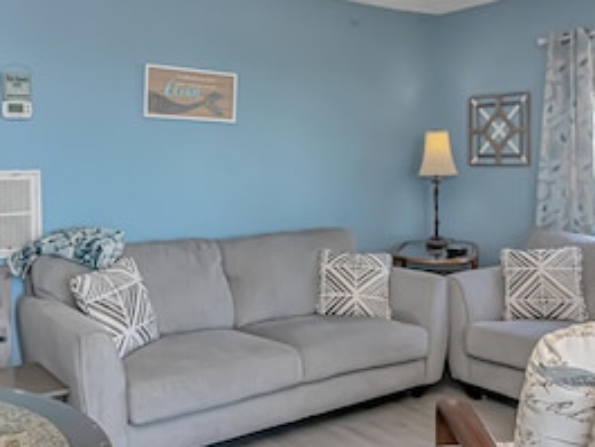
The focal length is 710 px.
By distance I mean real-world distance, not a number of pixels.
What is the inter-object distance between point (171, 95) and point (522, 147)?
2402mm

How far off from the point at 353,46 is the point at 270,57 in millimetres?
750

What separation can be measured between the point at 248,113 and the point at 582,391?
342 centimetres

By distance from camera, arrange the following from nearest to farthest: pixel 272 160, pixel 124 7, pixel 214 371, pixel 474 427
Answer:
pixel 474 427 → pixel 214 371 → pixel 124 7 → pixel 272 160

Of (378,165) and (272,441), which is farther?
(378,165)

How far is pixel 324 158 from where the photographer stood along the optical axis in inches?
195

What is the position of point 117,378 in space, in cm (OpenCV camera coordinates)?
(-74, 63, 299)

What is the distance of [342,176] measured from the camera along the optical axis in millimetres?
5053

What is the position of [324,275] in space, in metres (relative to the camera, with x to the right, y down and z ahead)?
(0.16, 0.30, 4.33)

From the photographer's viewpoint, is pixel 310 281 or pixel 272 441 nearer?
pixel 272 441

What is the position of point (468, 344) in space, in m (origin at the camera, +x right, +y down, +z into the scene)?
(0.95, 0.66, 4.10)

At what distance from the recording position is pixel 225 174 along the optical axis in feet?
14.6

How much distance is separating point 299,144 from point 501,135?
4.72 feet

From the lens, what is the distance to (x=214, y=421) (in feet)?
10.8

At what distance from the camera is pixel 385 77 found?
5.23 meters

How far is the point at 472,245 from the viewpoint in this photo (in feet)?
17.0

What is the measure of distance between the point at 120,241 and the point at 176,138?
80 cm

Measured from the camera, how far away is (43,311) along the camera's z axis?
3340 mm

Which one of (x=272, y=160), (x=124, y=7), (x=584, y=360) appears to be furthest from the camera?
(x=272, y=160)

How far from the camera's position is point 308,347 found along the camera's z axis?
11.9 feet

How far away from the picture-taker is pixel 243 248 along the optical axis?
4248 mm

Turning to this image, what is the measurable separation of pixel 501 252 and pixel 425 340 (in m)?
1.01

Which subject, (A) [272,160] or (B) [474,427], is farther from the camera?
(A) [272,160]
